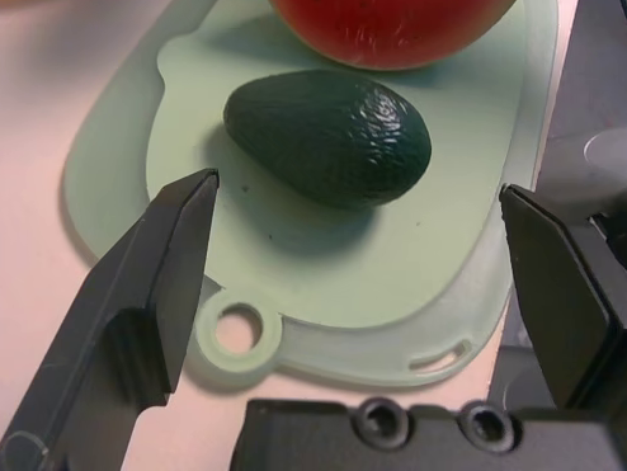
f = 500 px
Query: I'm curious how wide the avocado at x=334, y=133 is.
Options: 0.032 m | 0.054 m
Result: 0.054 m
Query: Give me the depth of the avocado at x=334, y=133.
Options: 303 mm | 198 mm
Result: 198 mm
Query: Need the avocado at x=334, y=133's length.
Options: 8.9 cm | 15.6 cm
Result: 8.9 cm
